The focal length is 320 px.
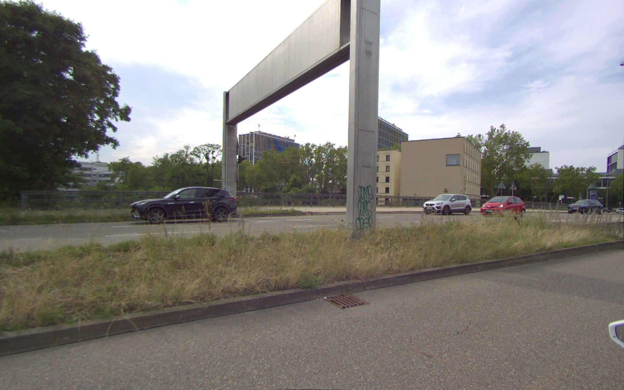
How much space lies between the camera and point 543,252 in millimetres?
8441

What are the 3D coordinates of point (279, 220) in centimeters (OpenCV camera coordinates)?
(-157, 101, 1466)

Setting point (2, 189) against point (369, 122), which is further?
point (2, 189)

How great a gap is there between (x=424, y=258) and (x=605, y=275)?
3.76 m

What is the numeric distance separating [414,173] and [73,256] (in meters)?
69.9

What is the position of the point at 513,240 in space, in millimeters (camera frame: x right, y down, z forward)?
(5055, 1047, 8125)

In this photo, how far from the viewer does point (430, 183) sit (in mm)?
68081

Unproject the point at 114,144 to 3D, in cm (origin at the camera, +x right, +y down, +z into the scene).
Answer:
(-1393, -353, 2231)

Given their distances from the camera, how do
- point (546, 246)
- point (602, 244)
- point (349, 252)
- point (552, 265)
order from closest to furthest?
point (349, 252)
point (552, 265)
point (546, 246)
point (602, 244)

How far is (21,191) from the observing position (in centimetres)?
1875

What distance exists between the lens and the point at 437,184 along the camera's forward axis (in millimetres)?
67317

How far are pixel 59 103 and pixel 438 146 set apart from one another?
209 feet

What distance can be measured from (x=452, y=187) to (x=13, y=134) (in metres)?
65.8

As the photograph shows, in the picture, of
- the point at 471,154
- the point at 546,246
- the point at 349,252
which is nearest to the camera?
the point at 349,252

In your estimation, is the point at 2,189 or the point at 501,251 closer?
the point at 501,251

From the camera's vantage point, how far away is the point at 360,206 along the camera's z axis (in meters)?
8.30

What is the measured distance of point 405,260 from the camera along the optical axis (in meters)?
6.05

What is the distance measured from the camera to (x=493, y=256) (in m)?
7.40

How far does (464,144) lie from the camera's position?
6732 centimetres

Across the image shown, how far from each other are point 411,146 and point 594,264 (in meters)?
65.3

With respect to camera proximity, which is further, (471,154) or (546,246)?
(471,154)

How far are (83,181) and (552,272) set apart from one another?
1138 inches

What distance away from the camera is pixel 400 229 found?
9.55 m
